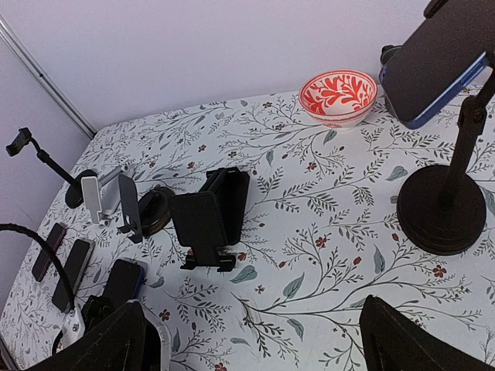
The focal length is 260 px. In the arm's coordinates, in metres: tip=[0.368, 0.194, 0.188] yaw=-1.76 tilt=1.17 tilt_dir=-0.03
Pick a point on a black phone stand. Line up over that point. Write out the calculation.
Black phone stand: pixel (209, 216)
Going straight down, the gripper lands at: (318, 344)
Gap right in the image ≈ -0.095 m
Gap up in the image ≈ 0.143 m
Image right, in the arm's axes = (cos(yaw), sin(yaw)) = (cos(-1.76), sin(-1.76)) = (-0.188, -0.982)
Image up, in the arm's axes = (-sin(yaw), cos(yaw)) = (0.982, -0.188)
Move = gap right × image right + gap up × image up = -0.095 × (-0.188, -0.982) + 0.143 × (0.982, -0.188) = (0.158, 0.066) m
New position = tip + move = (0.368, 0.194) + (0.158, 0.066) = (0.526, 0.260) m
Length of the move = √(0.158² + 0.066²) = 0.171 m
Already lined up (within 0.02 m)? 0.171 ≥ 0.02, so no
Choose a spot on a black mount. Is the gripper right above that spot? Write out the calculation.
Black mount: pixel (147, 216)
Going straight down, the gripper lands at: (318, 344)
Gap right in the image ≈ -0.239 m
Gap up in the image ≈ 0.202 m
Image right, in the arm's axes = (cos(yaw), sin(yaw)) = (cos(-1.76), sin(-1.76)) = (-0.188, -0.982)
Image up, in the arm's axes = (-sin(yaw), cos(yaw)) = (0.982, -0.188)
Move = gap right × image right + gap up × image up = -0.239 × (-0.188, -0.982) + 0.202 × (0.982, -0.188) = (0.243, 0.197) m
New position = tip + move = (0.368, 0.194) + (0.243, 0.197) = (0.611, 0.391) m
Length of the move = √(0.243² + 0.197²) = 0.313 m
Lined up (within 0.02 m)? 0.313 ≥ 0.02, so no
